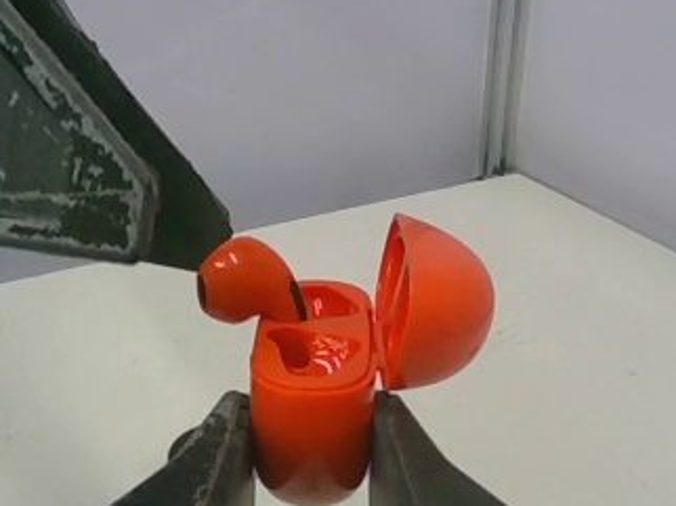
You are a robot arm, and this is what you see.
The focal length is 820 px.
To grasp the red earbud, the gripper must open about 1.6 cm.
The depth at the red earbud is 13.5 cm.
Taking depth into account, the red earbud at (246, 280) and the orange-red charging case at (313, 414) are 2.7 cm apart.
